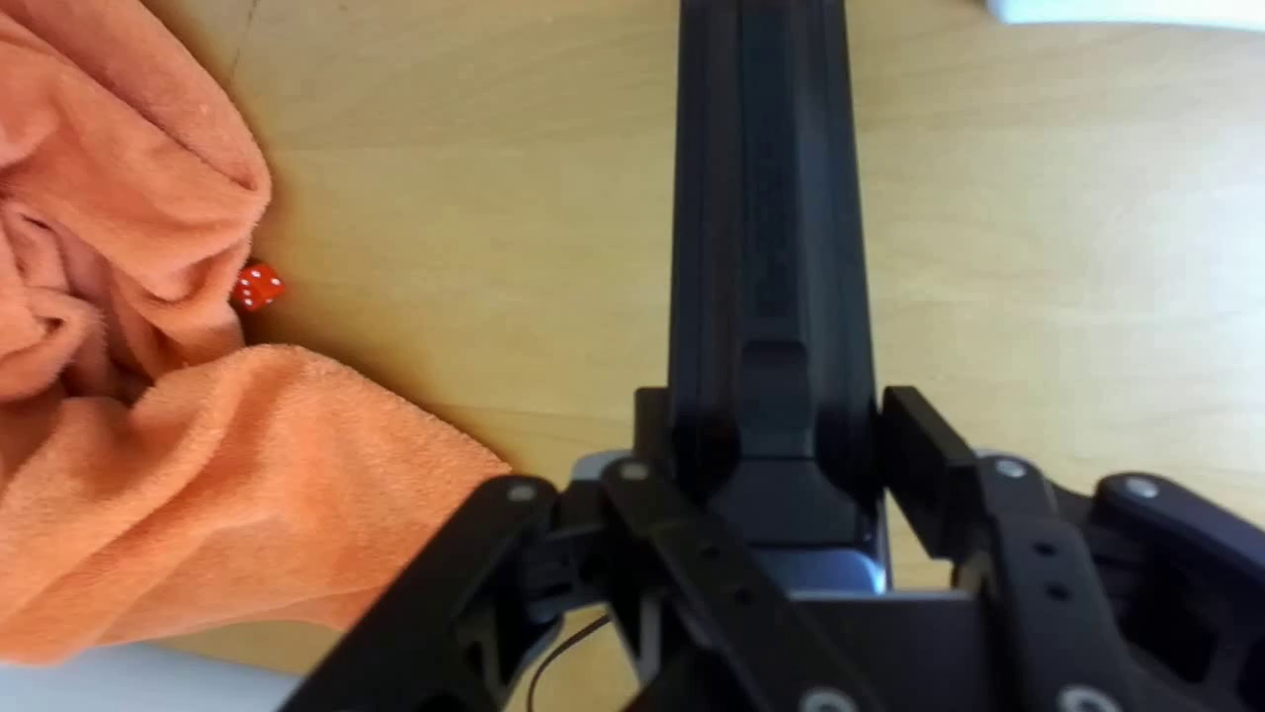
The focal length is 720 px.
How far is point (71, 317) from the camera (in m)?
0.323
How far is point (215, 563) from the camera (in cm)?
33.9
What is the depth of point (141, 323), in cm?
34.9
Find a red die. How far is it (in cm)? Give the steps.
Position in the image: (257, 288)
Edges: (235, 303), (274, 271)
Span in the image = √((274 - 235)² + (303 - 271)²) = 50 px
Actual span ≈ 2.4 cm
Depth = focal length · actual span / span in the image = 720 · 2.4 / 50 = 34.6 cm
